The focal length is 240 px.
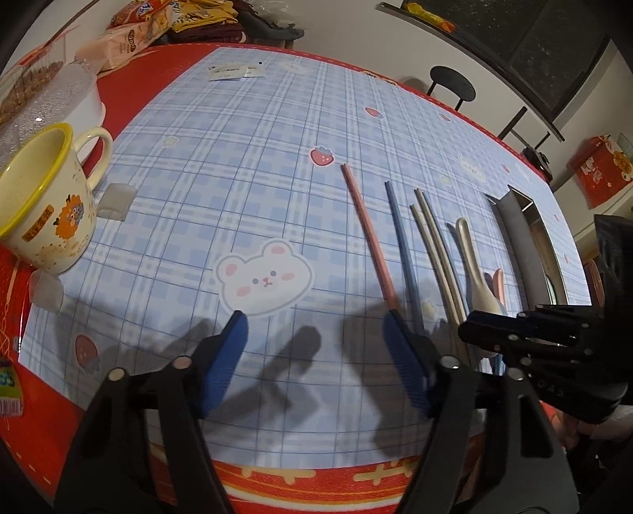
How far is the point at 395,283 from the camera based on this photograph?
19.0cm

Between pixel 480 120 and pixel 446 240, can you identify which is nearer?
pixel 446 240

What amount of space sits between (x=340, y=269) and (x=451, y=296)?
0.359ft

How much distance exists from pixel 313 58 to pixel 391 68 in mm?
854

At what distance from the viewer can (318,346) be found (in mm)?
153

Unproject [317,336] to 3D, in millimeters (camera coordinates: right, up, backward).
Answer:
(1, -55, -156)

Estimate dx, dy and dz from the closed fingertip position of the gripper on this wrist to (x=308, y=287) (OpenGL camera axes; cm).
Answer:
(-0.6, 1.1, -4.0)

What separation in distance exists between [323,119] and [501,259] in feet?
0.952

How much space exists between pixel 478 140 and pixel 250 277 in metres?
0.558

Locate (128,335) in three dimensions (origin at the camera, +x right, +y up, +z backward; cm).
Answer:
(-12.6, -5.5, -12.0)

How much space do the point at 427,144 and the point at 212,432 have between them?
0.415m

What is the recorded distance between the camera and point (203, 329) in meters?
0.138

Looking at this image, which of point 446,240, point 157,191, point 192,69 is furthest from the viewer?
point 192,69

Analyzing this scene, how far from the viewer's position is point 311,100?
28.8 centimetres

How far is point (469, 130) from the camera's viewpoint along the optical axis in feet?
1.393

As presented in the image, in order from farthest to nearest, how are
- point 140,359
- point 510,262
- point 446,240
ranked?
1. point 510,262
2. point 446,240
3. point 140,359

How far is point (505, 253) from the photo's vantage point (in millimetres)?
258

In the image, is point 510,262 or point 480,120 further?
point 480,120

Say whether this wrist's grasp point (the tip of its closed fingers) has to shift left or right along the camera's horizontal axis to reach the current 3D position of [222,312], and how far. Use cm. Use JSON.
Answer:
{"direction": "left", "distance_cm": 6.1}

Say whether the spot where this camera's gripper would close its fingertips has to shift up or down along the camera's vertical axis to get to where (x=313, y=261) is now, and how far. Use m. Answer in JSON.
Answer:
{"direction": "up", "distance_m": 0.029}

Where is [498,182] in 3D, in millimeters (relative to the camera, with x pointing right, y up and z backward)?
(339, 132, -347)

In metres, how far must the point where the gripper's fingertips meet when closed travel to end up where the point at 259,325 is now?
0.043

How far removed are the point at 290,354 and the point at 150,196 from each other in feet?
0.553

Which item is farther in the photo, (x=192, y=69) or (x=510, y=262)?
(x=192, y=69)

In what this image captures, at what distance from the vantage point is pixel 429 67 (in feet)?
2.861

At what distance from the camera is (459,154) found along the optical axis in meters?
0.338

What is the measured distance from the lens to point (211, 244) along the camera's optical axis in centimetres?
16.5
